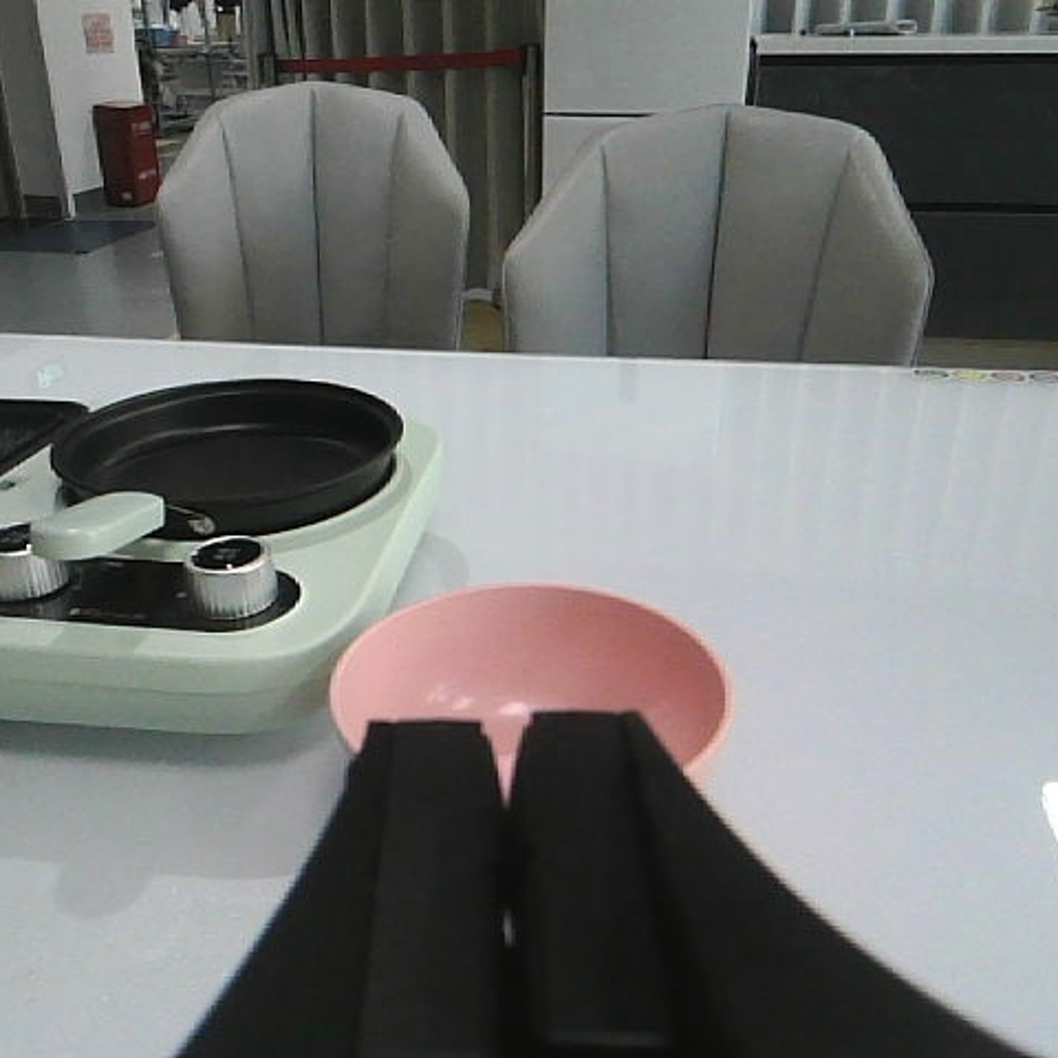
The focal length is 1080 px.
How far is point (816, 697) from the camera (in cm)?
45.2
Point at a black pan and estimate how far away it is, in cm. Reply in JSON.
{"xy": [250, 457], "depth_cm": 55.5}
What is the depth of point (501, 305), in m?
1.290
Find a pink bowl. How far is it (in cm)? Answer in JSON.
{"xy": [494, 655], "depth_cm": 41.3}
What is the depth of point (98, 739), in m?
0.431
